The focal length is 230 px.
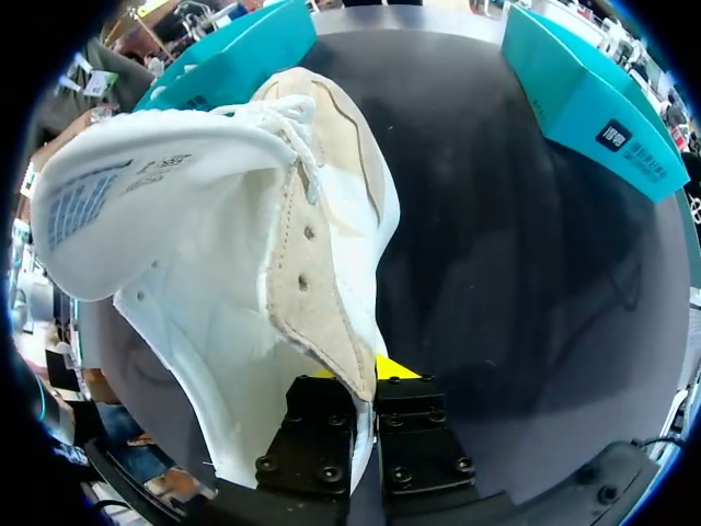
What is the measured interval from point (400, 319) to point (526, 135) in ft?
0.948

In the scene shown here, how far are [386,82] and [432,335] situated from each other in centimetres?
33.9

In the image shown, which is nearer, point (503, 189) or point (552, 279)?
point (552, 279)

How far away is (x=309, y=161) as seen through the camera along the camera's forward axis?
75 millimetres

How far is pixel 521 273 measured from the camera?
190 mm

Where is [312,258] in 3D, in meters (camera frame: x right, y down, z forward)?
(-0.017, -0.004, 0.073)

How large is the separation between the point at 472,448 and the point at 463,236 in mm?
221

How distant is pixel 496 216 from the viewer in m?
0.203

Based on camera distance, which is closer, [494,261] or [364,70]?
[494,261]

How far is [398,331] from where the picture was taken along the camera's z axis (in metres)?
0.199

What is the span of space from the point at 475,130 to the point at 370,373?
285mm

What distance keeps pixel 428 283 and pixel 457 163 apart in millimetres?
135

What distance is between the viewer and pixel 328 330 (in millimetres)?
71

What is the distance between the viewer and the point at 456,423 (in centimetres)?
17.5

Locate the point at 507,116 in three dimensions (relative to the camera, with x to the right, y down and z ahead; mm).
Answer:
(195, -211, 221)

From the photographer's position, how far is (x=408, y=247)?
211 mm

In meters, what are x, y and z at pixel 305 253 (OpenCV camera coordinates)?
(-0.019, -0.005, 0.070)

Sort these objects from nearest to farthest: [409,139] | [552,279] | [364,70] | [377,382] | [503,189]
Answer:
[377,382]
[552,279]
[503,189]
[409,139]
[364,70]

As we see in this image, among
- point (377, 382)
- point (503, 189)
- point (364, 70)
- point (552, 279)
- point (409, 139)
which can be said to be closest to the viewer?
point (377, 382)

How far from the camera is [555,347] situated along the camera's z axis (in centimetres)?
17.0

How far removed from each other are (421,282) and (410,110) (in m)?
0.218

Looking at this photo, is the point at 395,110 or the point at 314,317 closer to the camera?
the point at 314,317

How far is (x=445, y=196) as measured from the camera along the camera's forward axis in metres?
0.214
